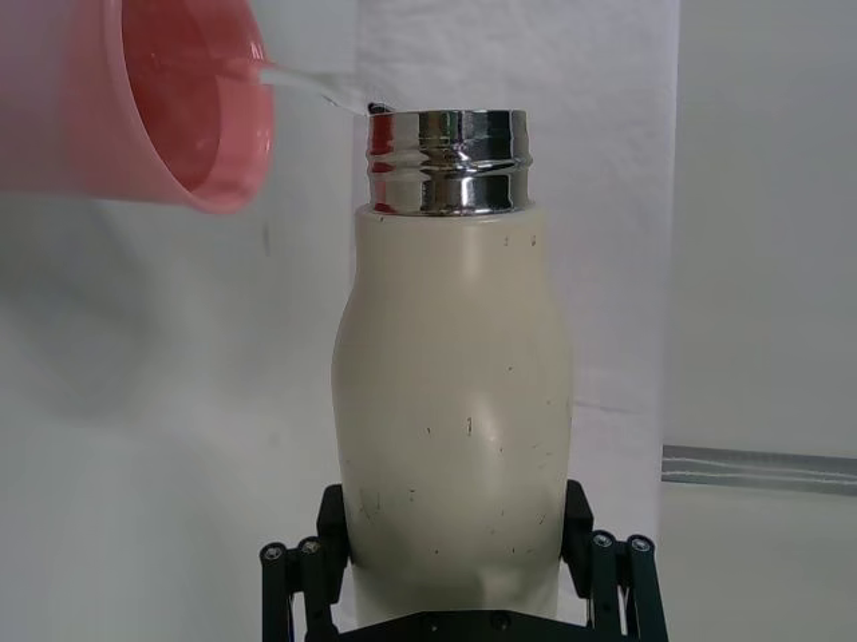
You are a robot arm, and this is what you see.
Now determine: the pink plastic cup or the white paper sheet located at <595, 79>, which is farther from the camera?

white paper sheet

